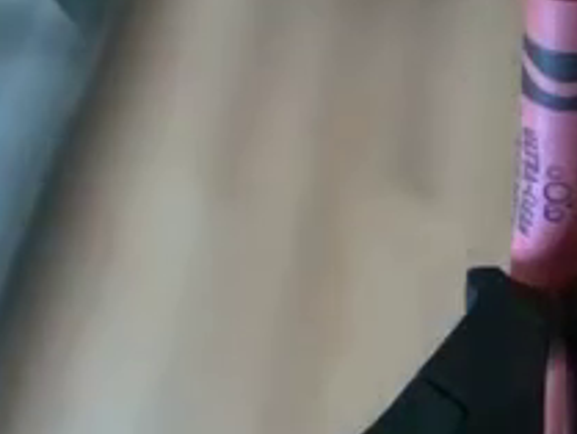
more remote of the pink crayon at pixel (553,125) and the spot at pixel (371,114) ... the spot at pixel (371,114)
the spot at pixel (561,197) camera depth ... 8.9 cm
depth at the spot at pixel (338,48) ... 45.0 cm
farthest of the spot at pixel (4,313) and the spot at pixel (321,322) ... the spot at pixel (4,313)
